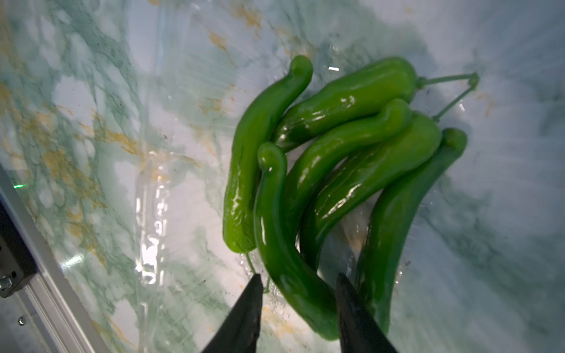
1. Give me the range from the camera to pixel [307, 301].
8.8 cm
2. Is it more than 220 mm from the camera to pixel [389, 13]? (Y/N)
N
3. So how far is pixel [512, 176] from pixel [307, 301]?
10.8 cm
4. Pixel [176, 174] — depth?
14.0 cm
